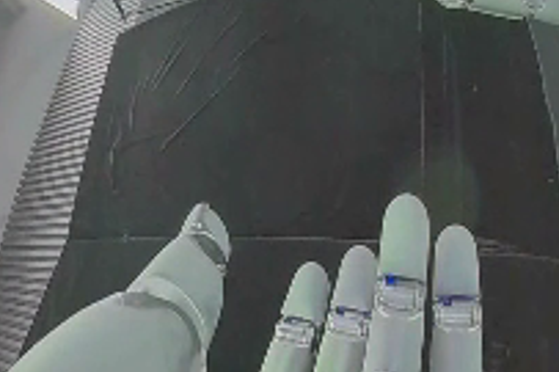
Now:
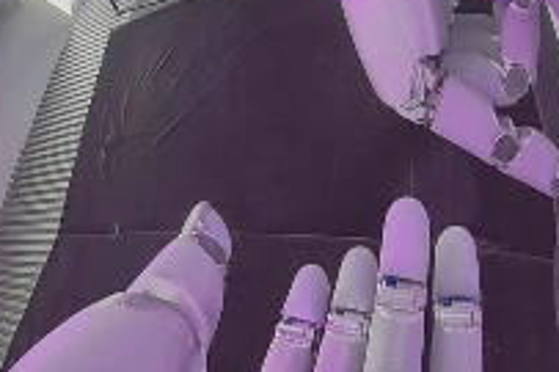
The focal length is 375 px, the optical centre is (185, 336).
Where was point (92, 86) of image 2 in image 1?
[99, 91]
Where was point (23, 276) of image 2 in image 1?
[33, 282]
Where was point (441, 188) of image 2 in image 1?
[446, 189]
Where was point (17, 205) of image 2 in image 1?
[26, 210]
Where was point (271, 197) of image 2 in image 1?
[279, 200]
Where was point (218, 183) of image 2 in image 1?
[224, 187]
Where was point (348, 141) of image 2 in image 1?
[355, 143]
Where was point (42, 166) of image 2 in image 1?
[50, 171]
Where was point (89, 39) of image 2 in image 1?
[95, 43]
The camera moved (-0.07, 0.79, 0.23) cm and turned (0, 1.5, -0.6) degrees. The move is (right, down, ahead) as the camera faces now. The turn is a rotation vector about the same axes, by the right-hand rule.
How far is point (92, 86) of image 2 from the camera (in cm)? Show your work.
In image 1: (99, 91)
Lens distortion: too large to triangulate
Estimated depth ≈ 136.2 cm
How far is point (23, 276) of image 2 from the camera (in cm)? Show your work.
In image 1: (33, 282)
Lens distortion: too large to triangulate
Estimated depth ≈ 133.5 cm
